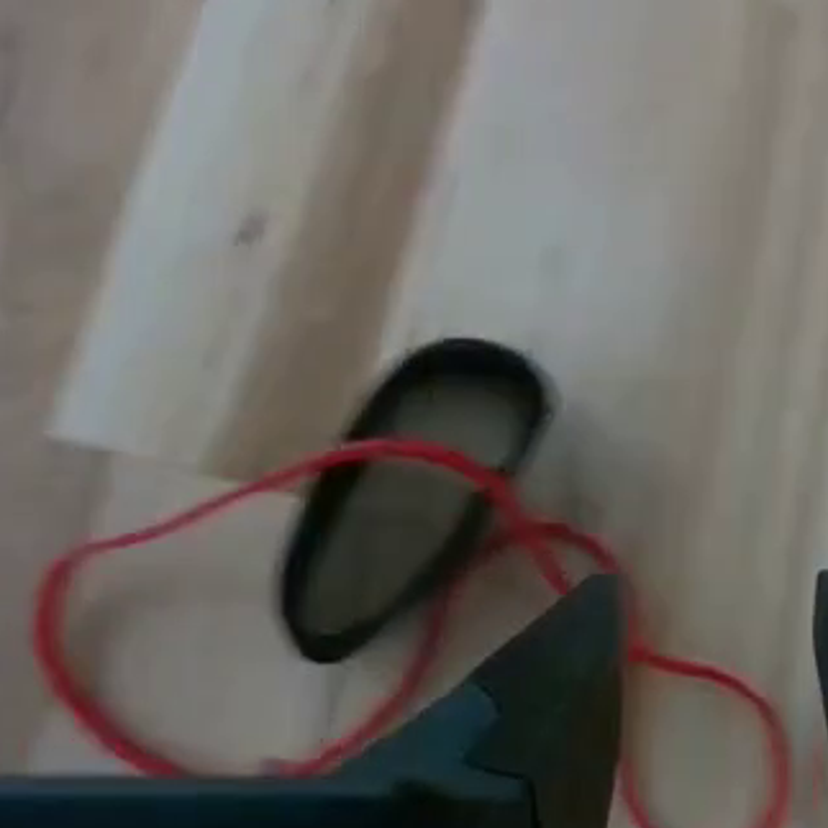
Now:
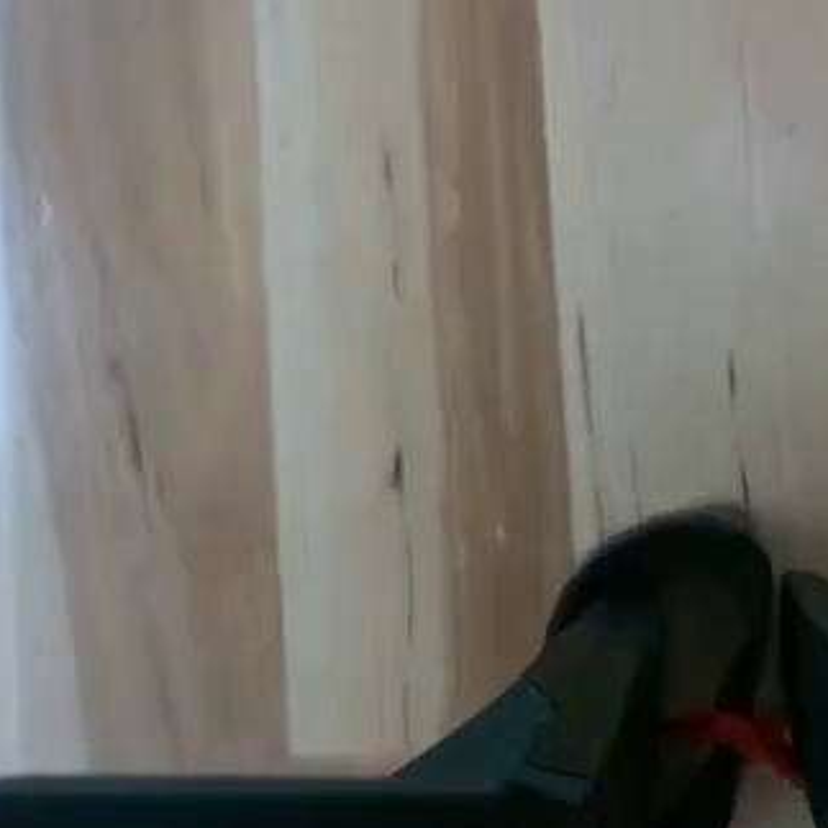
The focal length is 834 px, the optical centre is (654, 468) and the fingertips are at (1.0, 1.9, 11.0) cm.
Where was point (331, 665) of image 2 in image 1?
[124, 365]
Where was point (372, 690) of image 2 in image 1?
[155, 396]
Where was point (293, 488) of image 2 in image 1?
[147, 208]
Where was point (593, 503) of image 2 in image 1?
[410, 316]
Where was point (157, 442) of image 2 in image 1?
[25, 118]
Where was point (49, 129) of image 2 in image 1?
out of view
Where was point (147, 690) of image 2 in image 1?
out of view
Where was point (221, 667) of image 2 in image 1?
[8, 336]
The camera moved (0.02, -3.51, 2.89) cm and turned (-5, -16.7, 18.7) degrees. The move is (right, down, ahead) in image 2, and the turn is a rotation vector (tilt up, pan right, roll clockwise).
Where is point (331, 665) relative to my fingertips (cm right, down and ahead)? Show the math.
In image 1: (124, 365)
Lens distortion: small
With the camera's turn undone = (124, 365) rotated by (5, 16.7, -18.7) degrees = (399, 428)
Parallax in y = 428 - 665 = -237 px
Pixels from centre = 428 - 468 = -40 px
Depth = (focal length * move down - pixels from centre * move ahead) / parallax = (834 * (-3.51) - (-40) * 2.89) / (-237) = (-2927.34 - (-115.6)) / (-237) = -2811.74 / (-237) = 11.9 cm
Right of the camera = (x - centre x) * depth / focal length = (331 - 654) * 11.9 / 834 = -4.6 cm
Down from the camera = (y - centre y) * depth / focal length = (665 - 468) * 11.9 / 834 = 2.8 cm
From the fingertips = (right, down, depth) - fingertips = (-4.6, 2.8, 11.9) - (1.0, 1.9, 11.0) = (-5.6, 0.9, 0.9) cm
Would the fingertips close on that exact spot? no
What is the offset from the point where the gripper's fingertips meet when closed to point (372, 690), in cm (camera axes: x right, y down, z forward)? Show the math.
In image 1: (155, 396)
Lens distortion: small
With the camera's turn undone = (155, 396) rotated by (5, 16.7, -18.7) degrees = (430, 445)
Parallax in y = 445 - 690 = -245 px
Pixels from centre = 445 - 468 = -23 px
Depth = (focal length * move down - pixels from centre * move ahead) / parallax = (834 * (-3.51) - (-23) * 2.89) / (-245) = (-2927.34 - (-66.47)) / (-245) = -2860.87 / (-245) = 11.7 cm
Right of the camera = (x - centre x) * depth / focal length = (372 - 654) * 11.7 / 834 = -4.0 cm
Down from the camera = (y - centre y) * depth / focal length = (690 - 468) * 11.7 / 834 = 3.1 cm
From the fingertips = (right, down, depth) - fingertips = (-4.0, 3.1, 11.7) - (1.0, 1.9, 11.0) = (-5.0, 1.2, 0.7) cm
Would the fingertips close on that exact spot? maybe
